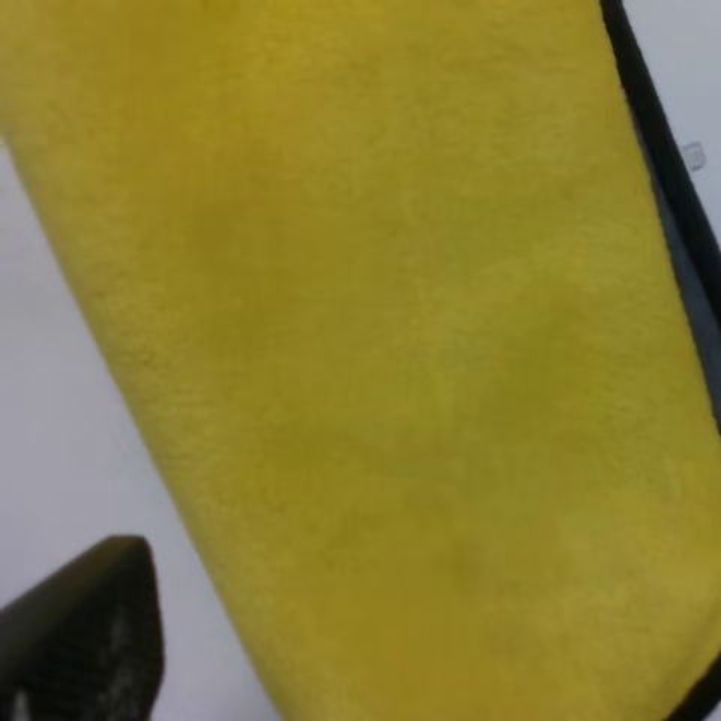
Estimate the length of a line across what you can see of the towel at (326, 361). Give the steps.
Real size ≈ 12.3 cm
Edge pixels: (135, 417), (667, 262)
Size in pixels = √((667 − 135)² + (417 − 262)²) = 554 px
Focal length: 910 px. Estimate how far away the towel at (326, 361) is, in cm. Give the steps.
Depth = focal length × real size / size in pixels = 910 × 12.3 / 554 = 20.2 cm
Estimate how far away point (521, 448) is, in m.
0.207
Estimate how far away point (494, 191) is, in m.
0.205
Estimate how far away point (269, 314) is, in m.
0.193
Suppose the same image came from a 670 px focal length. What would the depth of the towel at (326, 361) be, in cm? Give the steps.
Depth = focal length × real size / size in pixels = 670 × 12.3 / 554 = 14.9 cm
